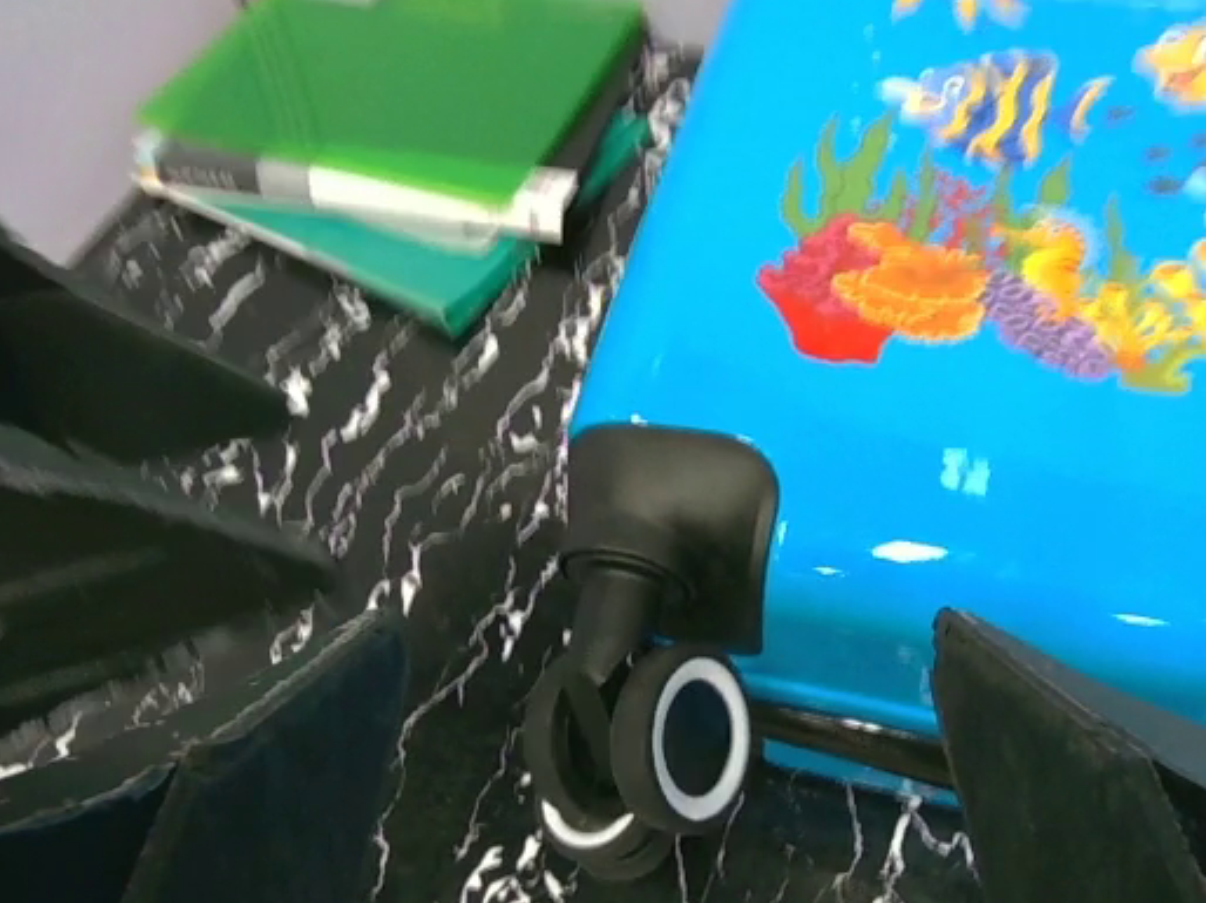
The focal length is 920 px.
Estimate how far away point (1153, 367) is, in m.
0.27
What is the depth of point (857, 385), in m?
0.28
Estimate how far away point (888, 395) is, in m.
0.28
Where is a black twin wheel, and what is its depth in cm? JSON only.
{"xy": [679, 709], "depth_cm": 25.8}
